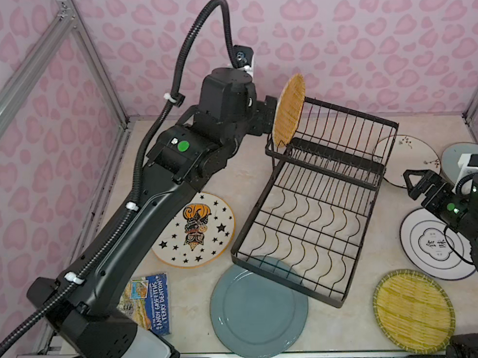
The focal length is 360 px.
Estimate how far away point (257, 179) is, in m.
1.075
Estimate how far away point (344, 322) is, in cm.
81.9
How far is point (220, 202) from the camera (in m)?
0.999
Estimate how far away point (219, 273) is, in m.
0.888
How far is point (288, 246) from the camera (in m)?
0.913
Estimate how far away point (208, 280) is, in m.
0.889
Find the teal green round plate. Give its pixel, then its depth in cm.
(268, 320), 81.4 cm
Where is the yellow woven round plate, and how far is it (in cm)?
(415, 312), 82.3 cm
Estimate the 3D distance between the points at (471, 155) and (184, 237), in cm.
69.8
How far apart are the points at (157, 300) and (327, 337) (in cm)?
39.0
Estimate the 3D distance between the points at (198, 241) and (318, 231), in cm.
30.9
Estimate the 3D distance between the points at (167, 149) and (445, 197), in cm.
51.7
